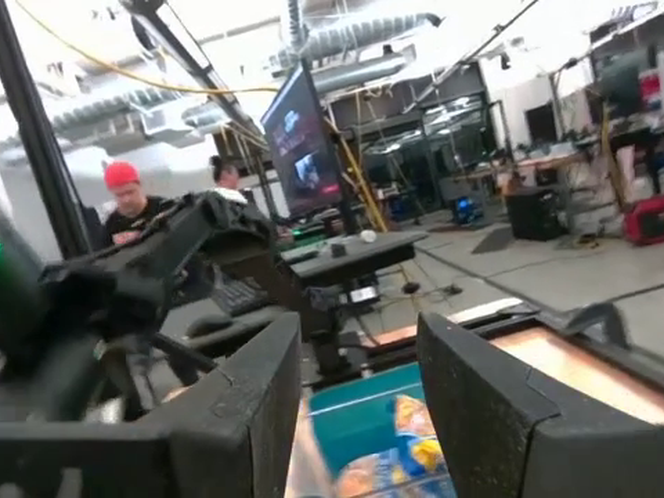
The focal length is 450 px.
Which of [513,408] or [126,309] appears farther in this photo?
[126,309]

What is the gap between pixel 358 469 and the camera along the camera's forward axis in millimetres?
444

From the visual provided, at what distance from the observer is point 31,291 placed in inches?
9.37

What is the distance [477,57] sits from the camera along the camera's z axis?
553.4 centimetres

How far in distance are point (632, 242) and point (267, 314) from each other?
3.75 m

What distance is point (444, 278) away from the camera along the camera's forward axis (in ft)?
13.80

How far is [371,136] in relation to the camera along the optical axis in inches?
231.52

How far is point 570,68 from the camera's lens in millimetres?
5199

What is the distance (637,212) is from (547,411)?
14.303ft

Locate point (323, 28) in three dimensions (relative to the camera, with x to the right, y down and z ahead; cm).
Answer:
(-9.3, -221.8, 450.6)

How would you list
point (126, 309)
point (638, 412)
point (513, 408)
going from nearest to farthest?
point (513, 408)
point (126, 309)
point (638, 412)

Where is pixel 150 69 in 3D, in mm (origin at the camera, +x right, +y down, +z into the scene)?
(-1782, -1754, 4336)

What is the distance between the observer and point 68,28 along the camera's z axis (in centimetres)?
359.6

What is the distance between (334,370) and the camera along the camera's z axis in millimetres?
802

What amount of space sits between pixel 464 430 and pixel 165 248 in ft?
1.08

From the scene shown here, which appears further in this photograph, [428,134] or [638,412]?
[428,134]

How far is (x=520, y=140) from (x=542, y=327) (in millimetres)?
5252

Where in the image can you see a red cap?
[122, 174]
